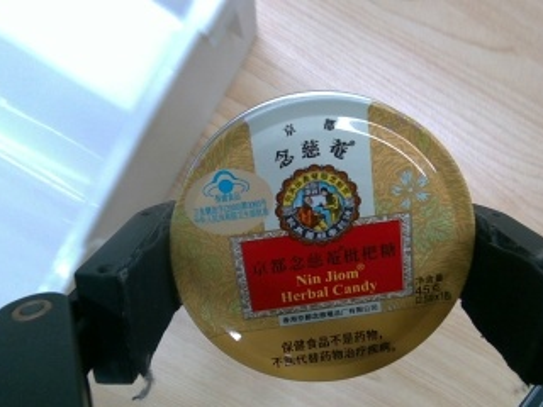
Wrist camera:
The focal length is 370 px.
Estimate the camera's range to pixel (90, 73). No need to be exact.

22 cm

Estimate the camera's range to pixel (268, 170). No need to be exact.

8 cm

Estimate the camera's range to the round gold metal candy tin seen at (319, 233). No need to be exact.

8 cm

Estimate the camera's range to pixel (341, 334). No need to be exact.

8 cm

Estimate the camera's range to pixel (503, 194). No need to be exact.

23 cm

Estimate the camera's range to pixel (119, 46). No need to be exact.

22 cm

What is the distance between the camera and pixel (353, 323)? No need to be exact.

8 cm

